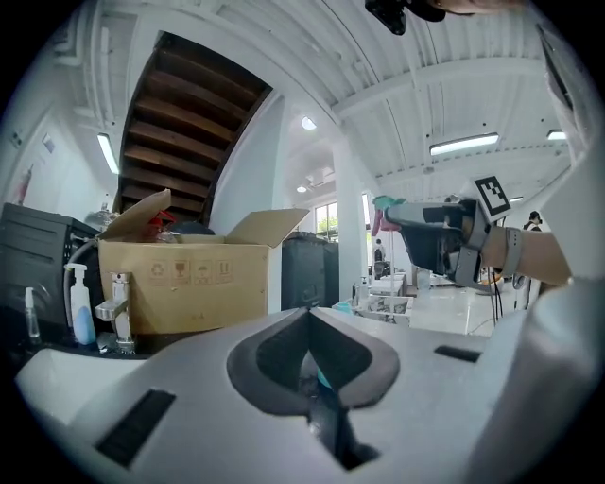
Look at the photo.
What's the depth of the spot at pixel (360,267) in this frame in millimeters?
1264
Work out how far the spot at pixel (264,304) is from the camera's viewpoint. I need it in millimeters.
498
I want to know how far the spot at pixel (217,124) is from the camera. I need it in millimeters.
1161
